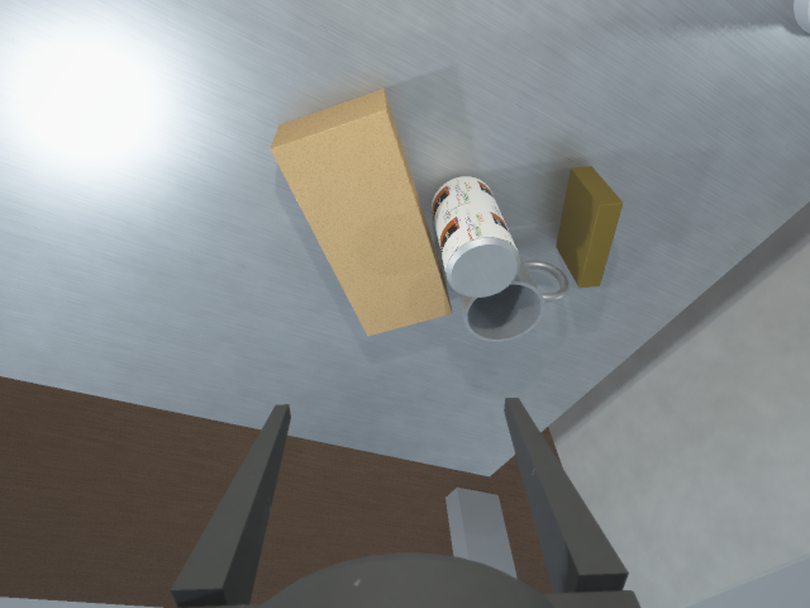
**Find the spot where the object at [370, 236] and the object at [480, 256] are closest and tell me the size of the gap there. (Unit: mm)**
9 millimeters

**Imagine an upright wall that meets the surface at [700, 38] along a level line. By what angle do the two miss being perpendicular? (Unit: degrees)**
0°

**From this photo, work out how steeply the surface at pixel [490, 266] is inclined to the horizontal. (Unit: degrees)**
0°

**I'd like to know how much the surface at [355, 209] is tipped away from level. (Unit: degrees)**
0°

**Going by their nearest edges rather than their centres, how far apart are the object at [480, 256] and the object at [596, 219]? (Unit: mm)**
80 millimeters

